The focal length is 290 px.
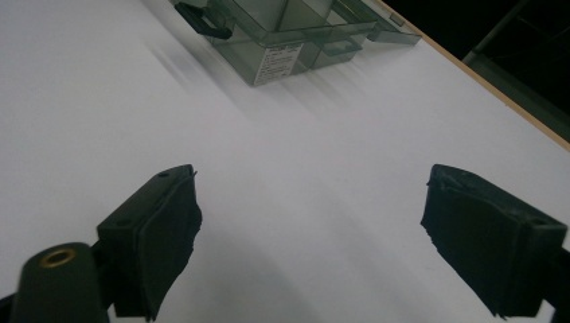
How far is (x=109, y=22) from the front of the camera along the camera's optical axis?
0.19m

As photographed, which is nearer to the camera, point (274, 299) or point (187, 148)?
point (274, 299)

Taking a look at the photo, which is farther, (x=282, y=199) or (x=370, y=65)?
(x=370, y=65)

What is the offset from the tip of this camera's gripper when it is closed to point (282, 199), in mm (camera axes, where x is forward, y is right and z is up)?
(41, -10, -13)

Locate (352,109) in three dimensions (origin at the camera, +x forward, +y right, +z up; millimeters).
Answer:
(227, 53, 40)

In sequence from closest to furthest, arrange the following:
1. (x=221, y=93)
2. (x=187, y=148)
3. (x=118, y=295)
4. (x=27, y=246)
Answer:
(x=118, y=295)
(x=27, y=246)
(x=187, y=148)
(x=221, y=93)

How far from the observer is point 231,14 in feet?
0.58

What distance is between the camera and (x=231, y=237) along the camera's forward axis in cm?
13.1

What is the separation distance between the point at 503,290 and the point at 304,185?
0.349ft

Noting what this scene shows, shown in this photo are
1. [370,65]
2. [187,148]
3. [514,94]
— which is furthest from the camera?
[514,94]

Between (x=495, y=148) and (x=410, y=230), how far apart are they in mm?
168

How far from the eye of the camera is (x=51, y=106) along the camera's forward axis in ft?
0.45

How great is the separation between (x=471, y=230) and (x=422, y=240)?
0.345 ft

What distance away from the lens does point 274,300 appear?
12.1 centimetres

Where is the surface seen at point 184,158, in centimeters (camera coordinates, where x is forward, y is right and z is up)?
(14.7, -5.0, 0.2)

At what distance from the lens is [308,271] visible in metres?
0.13

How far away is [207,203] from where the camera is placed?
0.448ft

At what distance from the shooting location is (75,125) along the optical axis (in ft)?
0.45

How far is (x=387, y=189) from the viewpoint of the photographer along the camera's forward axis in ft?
0.61

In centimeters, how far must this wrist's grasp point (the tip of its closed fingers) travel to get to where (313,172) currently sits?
6.0

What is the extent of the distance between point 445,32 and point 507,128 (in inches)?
56.63

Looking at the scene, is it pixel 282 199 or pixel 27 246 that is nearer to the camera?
pixel 27 246

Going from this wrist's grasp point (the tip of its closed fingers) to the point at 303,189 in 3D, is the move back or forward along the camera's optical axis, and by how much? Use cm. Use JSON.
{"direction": "forward", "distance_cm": 5.0}

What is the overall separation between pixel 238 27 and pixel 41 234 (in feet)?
0.48

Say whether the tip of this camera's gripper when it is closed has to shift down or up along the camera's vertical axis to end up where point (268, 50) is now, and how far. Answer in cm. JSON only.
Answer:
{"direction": "up", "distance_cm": 7.4}

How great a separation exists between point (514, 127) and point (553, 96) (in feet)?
4.71

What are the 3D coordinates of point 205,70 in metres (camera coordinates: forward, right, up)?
(0.193, -0.053, 0.060)
